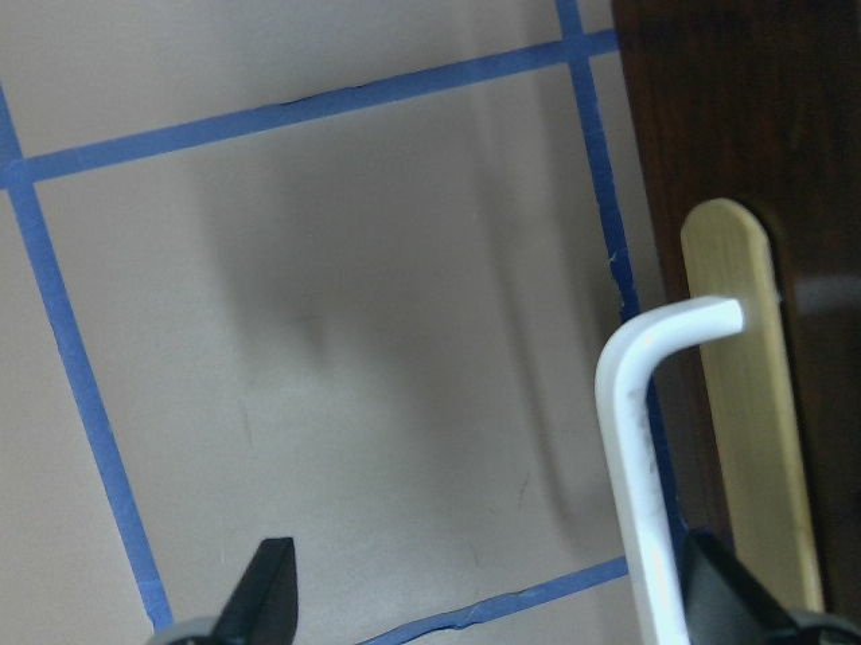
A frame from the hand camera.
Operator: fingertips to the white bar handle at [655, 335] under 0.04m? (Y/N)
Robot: N
